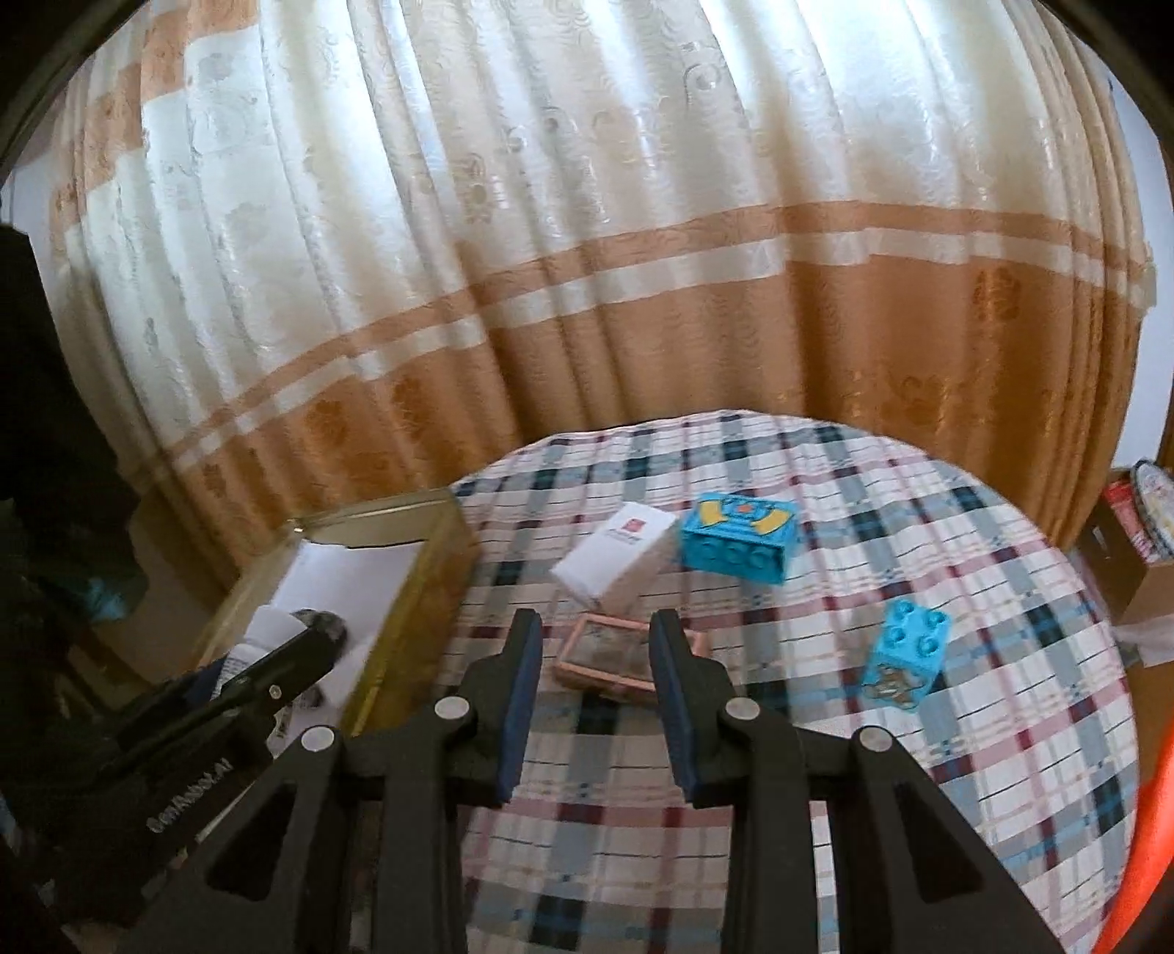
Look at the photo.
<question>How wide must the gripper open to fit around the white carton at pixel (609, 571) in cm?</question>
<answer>4.7</answer>
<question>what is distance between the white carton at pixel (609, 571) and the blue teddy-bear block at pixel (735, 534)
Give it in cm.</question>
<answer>7.4</answer>
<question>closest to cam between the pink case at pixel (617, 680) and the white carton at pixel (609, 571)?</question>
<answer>pink case</answer>
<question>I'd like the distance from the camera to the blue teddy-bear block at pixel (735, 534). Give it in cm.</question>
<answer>24.1</answer>
